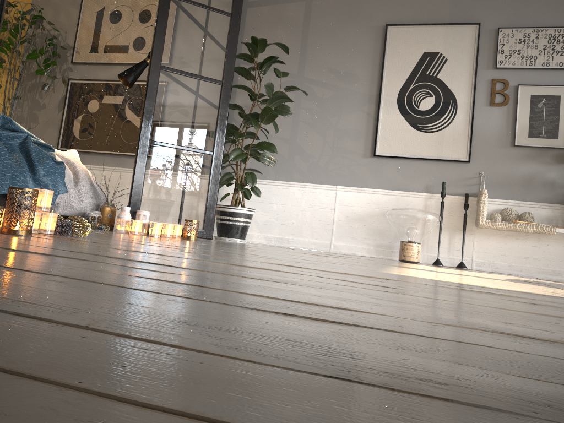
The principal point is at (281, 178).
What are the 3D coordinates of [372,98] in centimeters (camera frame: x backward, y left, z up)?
(-444, -83, 72)

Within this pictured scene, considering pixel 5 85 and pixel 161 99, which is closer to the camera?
pixel 161 99

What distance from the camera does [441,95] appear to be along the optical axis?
4255mm

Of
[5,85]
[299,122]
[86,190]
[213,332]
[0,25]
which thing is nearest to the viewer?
[213,332]

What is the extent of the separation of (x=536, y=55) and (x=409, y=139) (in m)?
1.24

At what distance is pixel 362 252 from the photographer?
427cm

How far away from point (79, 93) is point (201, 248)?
3.59 m

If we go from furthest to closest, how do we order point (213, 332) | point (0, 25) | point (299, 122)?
point (299, 122)
point (0, 25)
point (213, 332)

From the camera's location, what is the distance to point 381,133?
4.36m

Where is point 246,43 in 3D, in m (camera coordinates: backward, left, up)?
(-4.07, 0.30, 1.13)

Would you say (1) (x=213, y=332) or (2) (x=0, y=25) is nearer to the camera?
(1) (x=213, y=332)

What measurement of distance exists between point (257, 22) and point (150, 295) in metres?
4.40

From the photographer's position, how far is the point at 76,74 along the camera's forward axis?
5427mm

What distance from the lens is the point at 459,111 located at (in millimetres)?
4195

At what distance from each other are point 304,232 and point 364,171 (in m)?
0.77

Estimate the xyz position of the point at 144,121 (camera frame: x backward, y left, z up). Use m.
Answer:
(-3.47, 0.98, 0.40)

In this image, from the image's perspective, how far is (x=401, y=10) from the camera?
4481 mm

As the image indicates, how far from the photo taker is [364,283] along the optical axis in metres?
1.56

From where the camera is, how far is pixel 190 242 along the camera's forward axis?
312 centimetres

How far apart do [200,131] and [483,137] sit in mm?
2368

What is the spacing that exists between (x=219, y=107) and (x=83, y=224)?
5.76 feet

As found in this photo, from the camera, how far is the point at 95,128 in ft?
17.2

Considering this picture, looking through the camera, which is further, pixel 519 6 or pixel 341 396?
pixel 519 6
